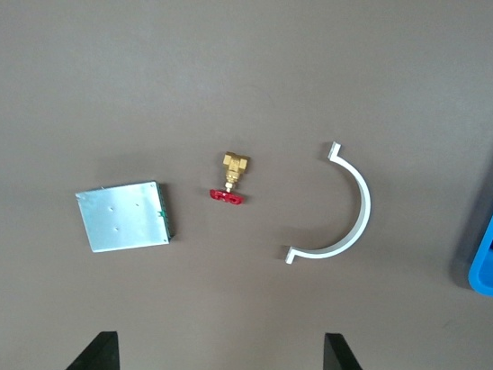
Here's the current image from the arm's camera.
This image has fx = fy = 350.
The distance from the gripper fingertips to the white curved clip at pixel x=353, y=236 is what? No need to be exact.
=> roughly 42 cm
